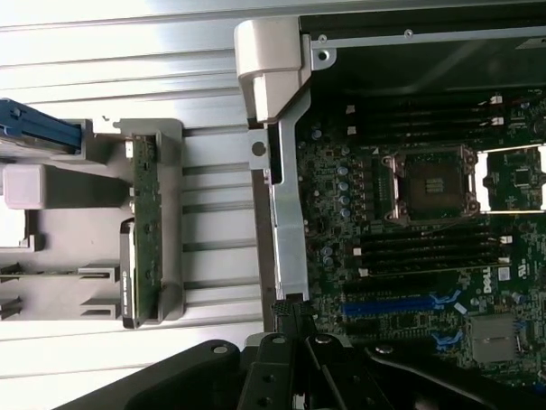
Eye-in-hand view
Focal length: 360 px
[request] Report the depth value at the spot at (321, 264). Use cm. Answer in JSON.
[reply] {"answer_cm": 35.4}
[request] What is the Euclidean distance between the spot at (252, 315) and the spot at (337, 176)? Use cm. Answer in JSON.
[reply] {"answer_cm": 16.8}
[request] What's the depth to the spot at (53, 321)? Use cm. Answer in JSON.
[reply] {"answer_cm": 37.3}
[request] Depth estimate for the spot at (109, 218), please. Use cm. Answer in JSON.
[reply] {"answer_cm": 36.5}
[request] Give me the direct distance from the spot at (109, 218) to the spot at (321, 264). Use cm. Answer in JSON.
[reply] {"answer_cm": 22.2}
